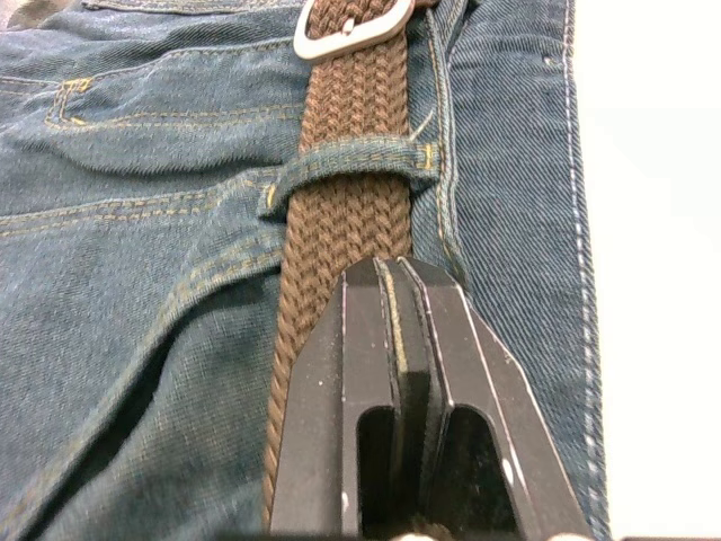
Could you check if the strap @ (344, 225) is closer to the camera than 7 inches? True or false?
True.
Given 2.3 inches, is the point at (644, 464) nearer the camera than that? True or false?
False.
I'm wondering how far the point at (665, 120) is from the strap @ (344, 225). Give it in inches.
4.0 inches.
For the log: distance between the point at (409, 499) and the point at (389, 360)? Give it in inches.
0.8 inches.
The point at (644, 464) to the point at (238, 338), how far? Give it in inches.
3.4 inches.
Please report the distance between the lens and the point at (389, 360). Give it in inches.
2.4 inches.
